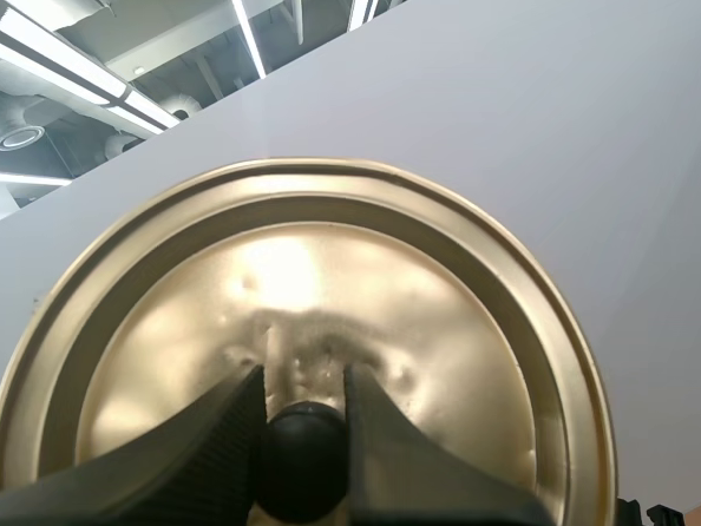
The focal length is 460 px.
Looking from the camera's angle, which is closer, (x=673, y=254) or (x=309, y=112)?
(x=309, y=112)

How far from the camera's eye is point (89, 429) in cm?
14.3

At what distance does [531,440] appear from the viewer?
14.1 cm

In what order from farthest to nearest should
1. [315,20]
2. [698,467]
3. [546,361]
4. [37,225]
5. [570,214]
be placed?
[315,20] > [698,467] > [570,214] > [37,225] > [546,361]

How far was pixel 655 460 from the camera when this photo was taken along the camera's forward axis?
2.053 feet

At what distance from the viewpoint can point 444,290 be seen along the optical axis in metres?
0.151

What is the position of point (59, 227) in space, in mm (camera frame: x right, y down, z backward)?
(-324, -40, -510)

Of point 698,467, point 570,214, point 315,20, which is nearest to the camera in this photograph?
point 570,214

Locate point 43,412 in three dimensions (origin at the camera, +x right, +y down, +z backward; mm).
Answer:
(-91, 44, -134)

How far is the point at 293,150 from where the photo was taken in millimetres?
532

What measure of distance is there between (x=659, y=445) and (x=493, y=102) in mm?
520

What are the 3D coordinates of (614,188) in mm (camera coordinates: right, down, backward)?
(329, -94, -567)

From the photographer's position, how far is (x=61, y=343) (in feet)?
0.455

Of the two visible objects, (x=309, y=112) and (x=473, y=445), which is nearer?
(x=473, y=445)

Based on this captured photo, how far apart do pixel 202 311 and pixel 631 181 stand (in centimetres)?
59.0

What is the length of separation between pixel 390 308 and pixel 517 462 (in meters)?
0.061

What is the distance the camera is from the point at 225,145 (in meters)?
0.524

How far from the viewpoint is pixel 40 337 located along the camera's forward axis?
0.454 ft

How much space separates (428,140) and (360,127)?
8.2cm

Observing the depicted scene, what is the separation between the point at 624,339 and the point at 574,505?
0.557 meters

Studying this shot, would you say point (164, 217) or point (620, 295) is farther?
point (620, 295)

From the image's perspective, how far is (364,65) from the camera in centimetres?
53.1

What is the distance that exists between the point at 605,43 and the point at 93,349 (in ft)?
2.061
